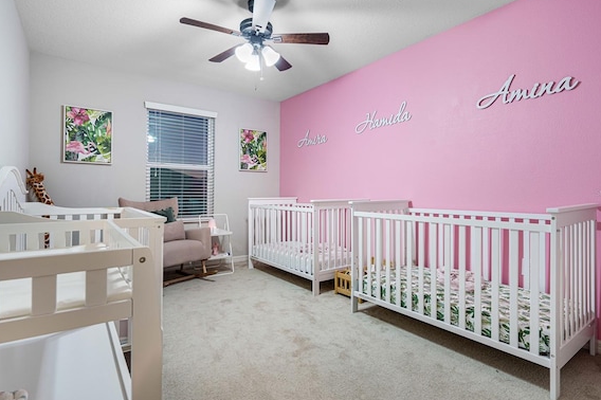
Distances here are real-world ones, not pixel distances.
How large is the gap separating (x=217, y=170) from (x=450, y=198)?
8.89 ft

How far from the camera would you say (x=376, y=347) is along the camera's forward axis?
74.6 inches

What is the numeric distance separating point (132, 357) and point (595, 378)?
2169 millimetres

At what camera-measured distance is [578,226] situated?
1.72m

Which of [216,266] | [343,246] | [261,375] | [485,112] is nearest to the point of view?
[261,375]

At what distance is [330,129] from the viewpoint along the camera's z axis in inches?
144

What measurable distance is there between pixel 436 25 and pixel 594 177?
154 cm

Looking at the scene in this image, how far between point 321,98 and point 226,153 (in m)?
1.40

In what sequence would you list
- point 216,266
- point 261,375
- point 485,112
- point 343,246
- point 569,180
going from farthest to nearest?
1. point 216,266
2. point 343,246
3. point 485,112
4. point 569,180
5. point 261,375

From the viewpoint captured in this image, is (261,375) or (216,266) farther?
(216,266)

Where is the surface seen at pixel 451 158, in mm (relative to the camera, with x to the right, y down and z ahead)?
(1235, -345, 2559)

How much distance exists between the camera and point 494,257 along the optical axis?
1662mm

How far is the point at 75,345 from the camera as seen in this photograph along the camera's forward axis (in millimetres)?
1133

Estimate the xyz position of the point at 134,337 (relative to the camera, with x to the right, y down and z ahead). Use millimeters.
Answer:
(-408, 336, 759)

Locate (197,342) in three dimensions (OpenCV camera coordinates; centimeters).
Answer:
(-65, 89, 194)

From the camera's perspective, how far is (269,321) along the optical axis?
2.26 m

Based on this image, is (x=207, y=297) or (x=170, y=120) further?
(x=170, y=120)

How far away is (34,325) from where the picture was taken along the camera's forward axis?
0.70m

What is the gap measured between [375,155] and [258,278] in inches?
70.9

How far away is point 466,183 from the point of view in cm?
248

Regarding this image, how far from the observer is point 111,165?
3.26 metres

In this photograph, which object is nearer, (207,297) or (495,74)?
(495,74)

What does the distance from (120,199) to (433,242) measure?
9.79 feet
